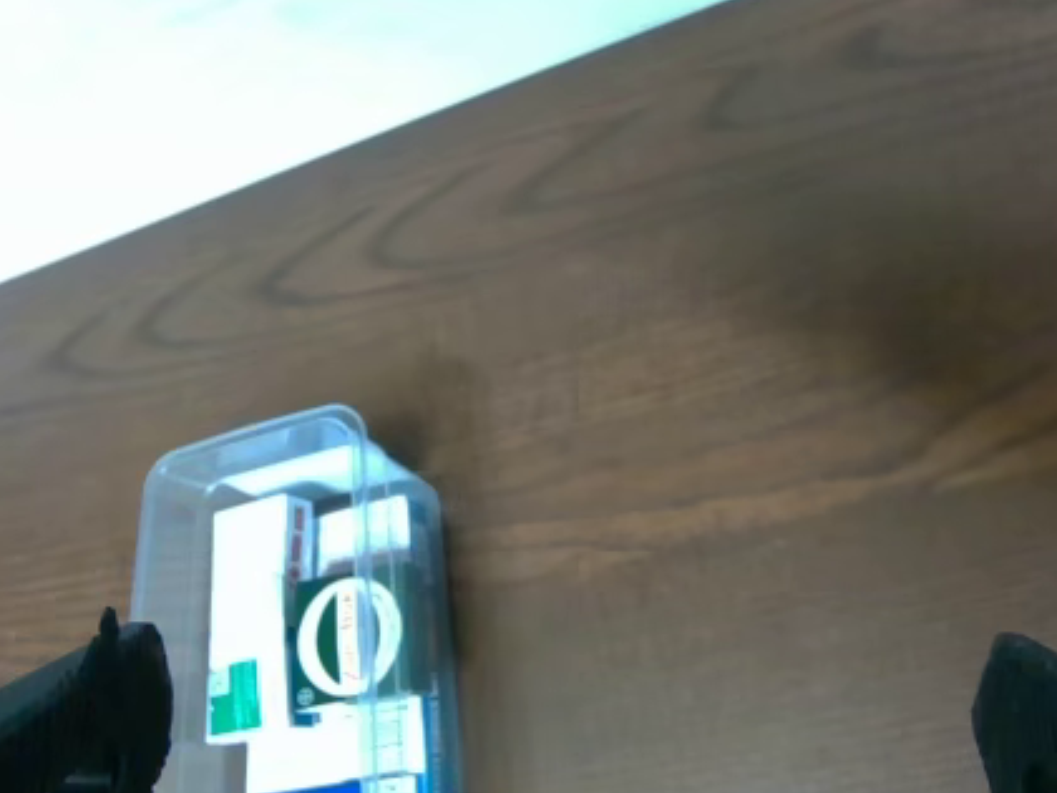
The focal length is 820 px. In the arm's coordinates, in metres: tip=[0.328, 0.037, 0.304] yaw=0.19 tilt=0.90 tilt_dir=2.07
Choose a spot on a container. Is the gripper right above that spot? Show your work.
Container: pixel (308, 454)
Going straight down, the gripper lands at: (824, 739)
Offset right in the picture: about -0.244 m
Offset up in the picture: about 0.140 m
Picture right, in the arm's axes = (cos(yaw), sin(yaw)) = (cos(0.19), sin(0.19)) = (0.982, 0.189)
Picture up, in the arm's axes = (-sin(yaw), cos(yaw)) = (-0.189, 0.982)
Move = offset right * picture right + offset up * picture up = -0.244 * (0.982, 0.189) + 0.140 * (-0.189, 0.982) = (-0.266, 0.091) m
New position = tip + move = (0.328, 0.037) + (-0.266, 0.091) = (0.062, 0.128) m
Length of the move = sqrt((-0.266)^2 + 0.091^2) = 0.281 m
Lined up (within 0.02 m)? 0.281 >= 0.02, so no
